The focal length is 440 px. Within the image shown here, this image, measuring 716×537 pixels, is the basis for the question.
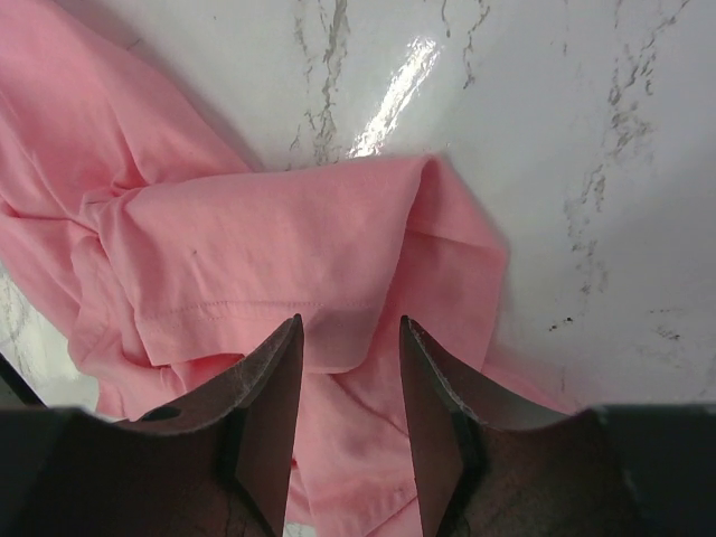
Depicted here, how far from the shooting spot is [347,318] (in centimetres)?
15.7

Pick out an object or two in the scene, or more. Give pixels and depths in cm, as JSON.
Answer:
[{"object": "pink t-shirt", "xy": [281, 258], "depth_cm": 16.3}]

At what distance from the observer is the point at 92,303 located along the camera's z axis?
11.20 inches

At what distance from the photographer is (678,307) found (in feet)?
0.425

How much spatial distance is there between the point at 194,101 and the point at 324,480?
0.564ft

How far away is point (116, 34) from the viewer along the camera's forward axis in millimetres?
204

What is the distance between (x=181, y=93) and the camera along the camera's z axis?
19.6cm

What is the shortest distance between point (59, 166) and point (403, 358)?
0.224 meters

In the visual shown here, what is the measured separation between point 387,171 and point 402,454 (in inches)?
4.01

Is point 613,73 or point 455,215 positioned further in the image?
point 455,215

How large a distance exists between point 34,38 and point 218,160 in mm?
127

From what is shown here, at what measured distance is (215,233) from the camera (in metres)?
0.174

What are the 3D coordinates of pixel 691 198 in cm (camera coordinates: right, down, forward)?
(9.3, -2.0, 11.9)

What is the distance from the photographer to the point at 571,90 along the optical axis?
4.89 inches

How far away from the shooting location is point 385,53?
0.147m

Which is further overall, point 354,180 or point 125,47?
point 125,47

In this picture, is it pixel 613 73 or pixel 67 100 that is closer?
pixel 613 73

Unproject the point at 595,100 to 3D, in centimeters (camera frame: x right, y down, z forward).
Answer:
(6.8, -4.8, 12.2)
